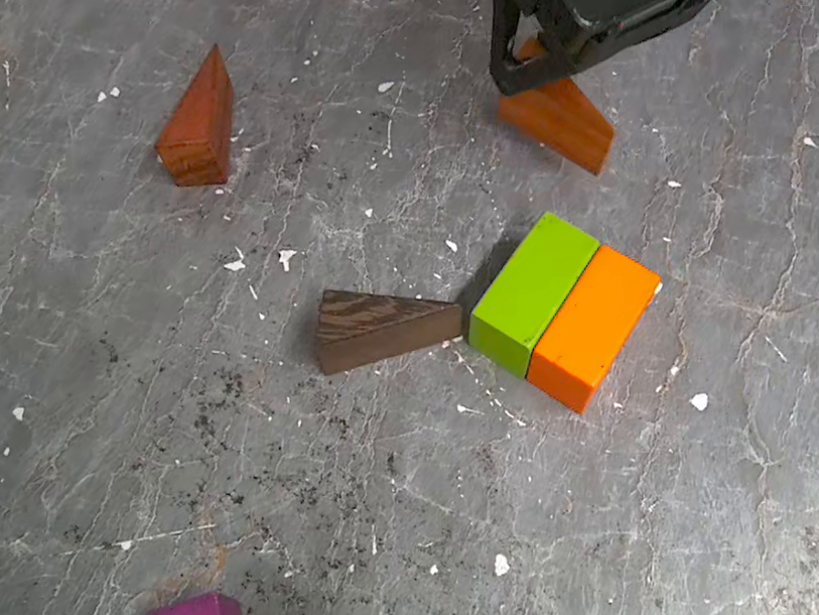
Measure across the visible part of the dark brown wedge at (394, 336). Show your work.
Real span ≈ 6.2 cm
Opposite edges: (312, 331), (450, 341)
Apparent span = √((450 - 312)² + (341 - 331)²) = 138 px
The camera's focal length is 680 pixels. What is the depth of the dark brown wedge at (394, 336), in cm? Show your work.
Distance from the camera = focal length × real span / apparent span = 680 × 6.2 / 138 = 30.6 cm
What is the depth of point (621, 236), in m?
0.332
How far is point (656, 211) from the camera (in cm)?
33.8
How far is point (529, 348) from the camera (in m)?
0.277
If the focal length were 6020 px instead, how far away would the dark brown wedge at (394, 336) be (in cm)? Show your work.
Distance from the camera = focal length × real span / apparent span = 6020 × 6.2 / 138 = 270.5 cm
